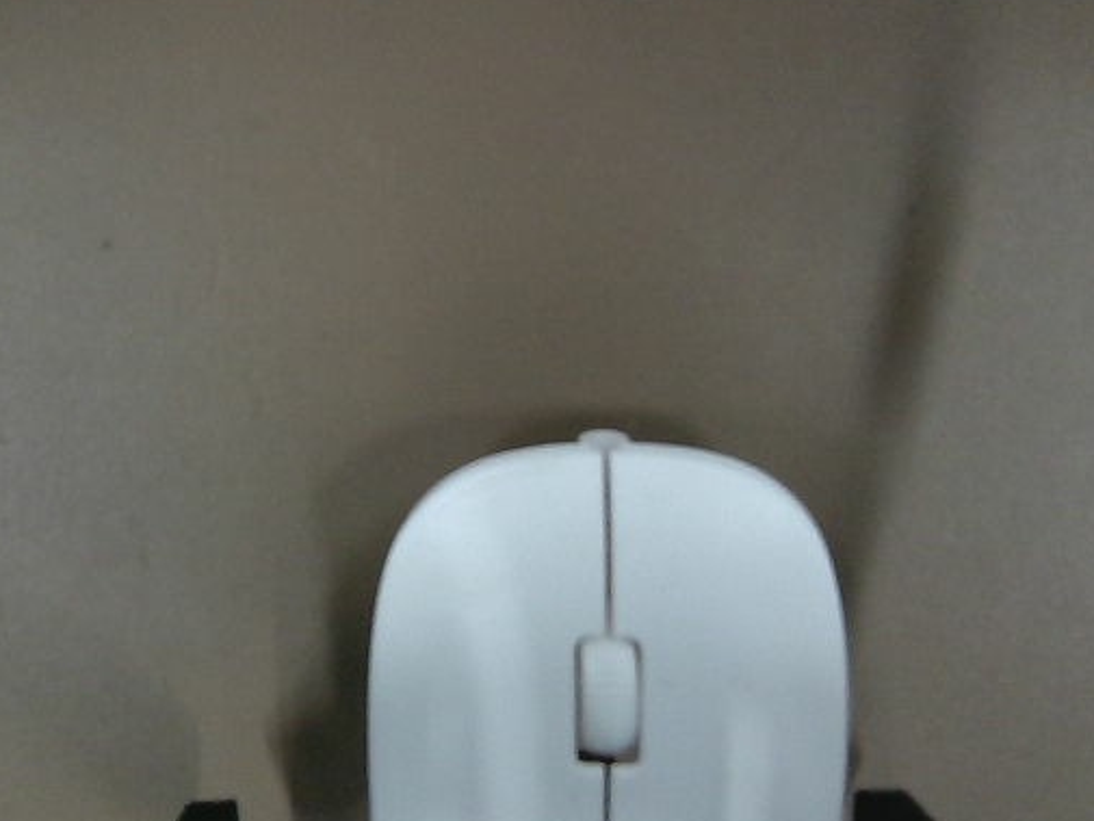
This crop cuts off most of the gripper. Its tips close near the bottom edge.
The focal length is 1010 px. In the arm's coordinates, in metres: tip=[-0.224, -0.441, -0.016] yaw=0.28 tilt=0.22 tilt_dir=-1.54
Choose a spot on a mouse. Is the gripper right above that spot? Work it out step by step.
Mouse: pixel (607, 702)
Where the gripper would land: (539, 817)
Gap right in the image ≈ 0.008 m
Gap up in the image ≈ 0.041 m
Image right, in the arm's axes = (cos(yaw), sin(yaw)) = (cos(0.28), sin(0.28)) = (0.961, 0.276)
Image up, in the arm's axes = (-sin(yaw), cos(yaw)) = (-0.276, 0.961)
Move = gap right · image right + gap up · image up = 0.008 · (0.961, 0.276) + 0.041 · (-0.276, 0.961) = (-0.004, 0.042) m
Target = tip + move = (-0.224, -0.441) + (-0.004, 0.042) = (-0.228, -0.399) m
Length of the move = √((-0.004)² + 0.042²) = 0.042 m
Lined up (within 0.02 m)? 0.042 ≥ 0.02, so no
